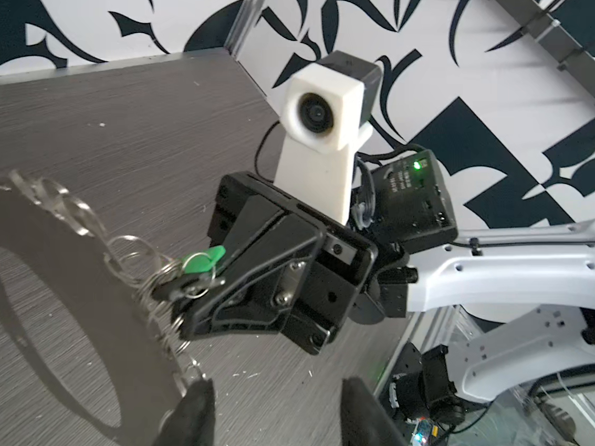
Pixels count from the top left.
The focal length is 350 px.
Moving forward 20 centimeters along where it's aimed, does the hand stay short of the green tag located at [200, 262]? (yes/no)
No.
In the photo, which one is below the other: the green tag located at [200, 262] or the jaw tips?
The jaw tips.
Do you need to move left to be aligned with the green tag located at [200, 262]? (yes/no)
Yes.
